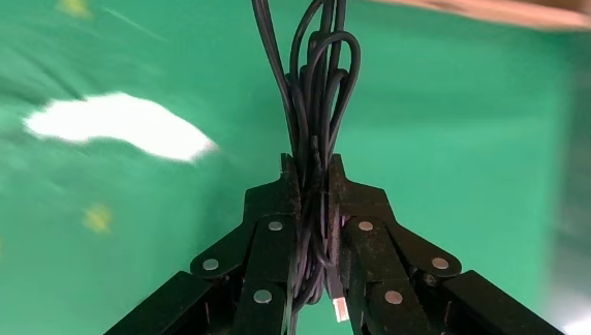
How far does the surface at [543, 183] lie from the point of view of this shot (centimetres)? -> 36.2
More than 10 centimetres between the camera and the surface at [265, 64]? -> Yep
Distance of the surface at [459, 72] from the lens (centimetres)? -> 32.0
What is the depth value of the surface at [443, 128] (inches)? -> 12.8
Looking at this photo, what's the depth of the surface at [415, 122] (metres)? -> 0.319
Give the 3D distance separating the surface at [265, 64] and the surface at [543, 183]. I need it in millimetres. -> 244
